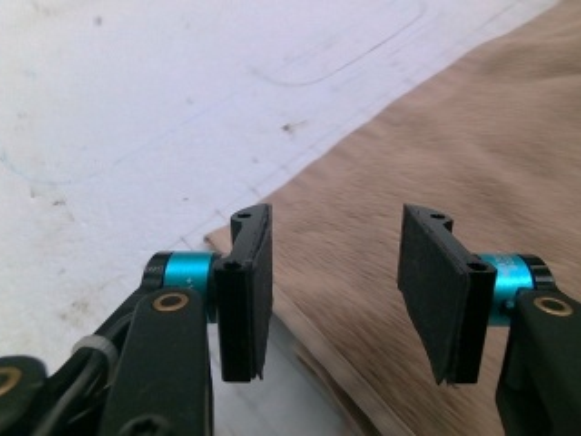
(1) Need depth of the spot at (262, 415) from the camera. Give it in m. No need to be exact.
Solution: About 0.14 m.
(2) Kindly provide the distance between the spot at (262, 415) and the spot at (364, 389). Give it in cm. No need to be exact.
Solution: About 4 cm.
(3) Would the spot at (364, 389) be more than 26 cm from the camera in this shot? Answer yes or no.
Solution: No.
